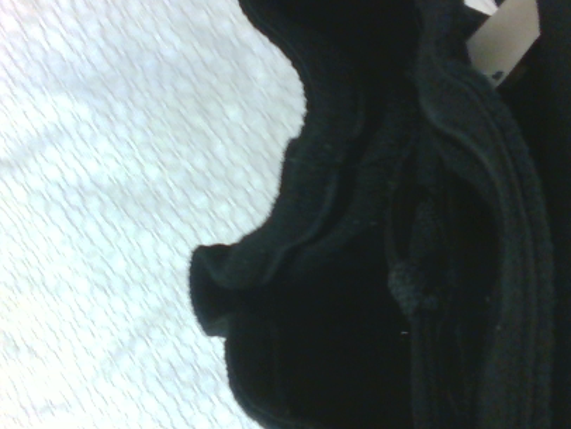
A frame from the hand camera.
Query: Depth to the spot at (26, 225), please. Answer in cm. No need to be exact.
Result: 76 cm
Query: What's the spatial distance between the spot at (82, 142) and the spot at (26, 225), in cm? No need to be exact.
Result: 10 cm
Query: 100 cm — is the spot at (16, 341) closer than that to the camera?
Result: yes
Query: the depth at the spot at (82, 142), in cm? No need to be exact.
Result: 73 cm
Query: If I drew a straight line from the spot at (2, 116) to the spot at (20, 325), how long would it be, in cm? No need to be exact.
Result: 20 cm
